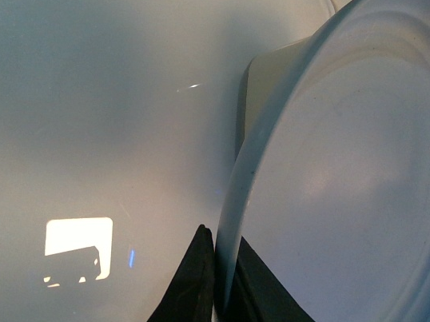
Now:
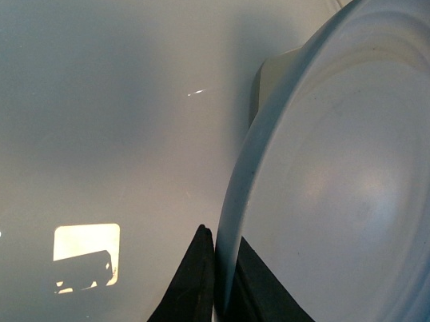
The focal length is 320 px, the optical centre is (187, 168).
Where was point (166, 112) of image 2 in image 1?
[154, 109]
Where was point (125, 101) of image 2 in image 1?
[113, 99]
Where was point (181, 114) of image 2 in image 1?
[170, 112]
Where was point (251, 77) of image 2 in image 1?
[240, 74]
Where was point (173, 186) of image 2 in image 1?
[162, 183]
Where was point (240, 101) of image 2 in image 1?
[229, 98]
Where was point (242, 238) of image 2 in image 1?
on the gripper
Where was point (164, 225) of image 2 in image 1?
[152, 222]
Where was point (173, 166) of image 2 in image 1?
[162, 163]
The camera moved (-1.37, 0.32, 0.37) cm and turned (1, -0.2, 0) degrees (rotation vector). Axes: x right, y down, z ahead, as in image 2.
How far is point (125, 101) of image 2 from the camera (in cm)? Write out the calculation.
Same point in image 1: (113, 99)
Lens distortion: small
With the camera's turn undone = (113, 99) rotated by (-1, 0.2, 0) degrees = (114, 105)
Shift in x = 114 - 125 = -11 px
Pixels from centre = 114 - 187 = -73 px
Depth = (focal length * move right - pixels from centre * move ahead) / shift = (320 * (-1.37) - (-73) * 0.37) / (-11) = (-438.4 - (-27.01)) / (-11) = -411.39 / (-11) = 37.4 cm
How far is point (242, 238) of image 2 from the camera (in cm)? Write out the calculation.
Same point in image 1: it moves with the camera, so can't triangulate
Estimated depth ≈ 8.7 cm
